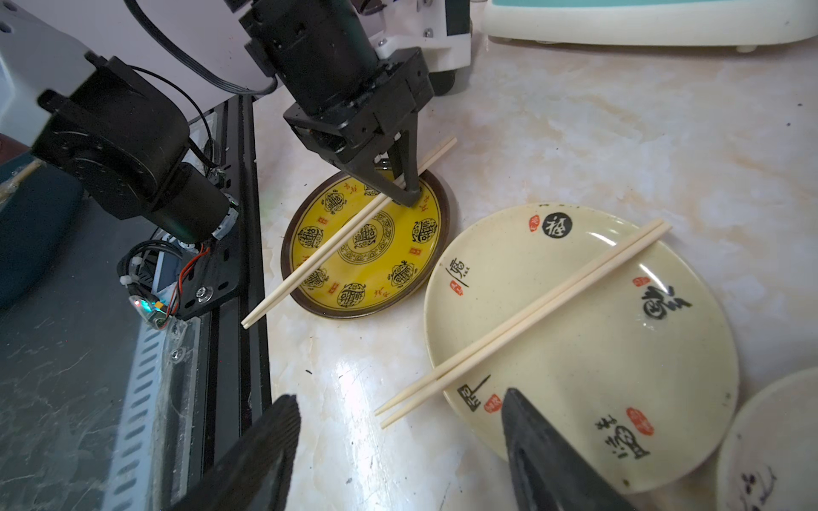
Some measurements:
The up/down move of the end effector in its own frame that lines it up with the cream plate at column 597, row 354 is 3.6 centimeters down.
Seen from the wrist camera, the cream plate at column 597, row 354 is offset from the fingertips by 11.2 centimeters right.
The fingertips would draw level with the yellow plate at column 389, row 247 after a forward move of 15.4 centimeters.
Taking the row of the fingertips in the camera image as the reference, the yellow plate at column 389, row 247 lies above it.
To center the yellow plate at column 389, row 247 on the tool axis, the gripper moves 1.0 centimeters left and 2.1 centimeters down.
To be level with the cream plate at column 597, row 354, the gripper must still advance 5.8 centimeters.
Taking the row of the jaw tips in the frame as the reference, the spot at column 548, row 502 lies below it.
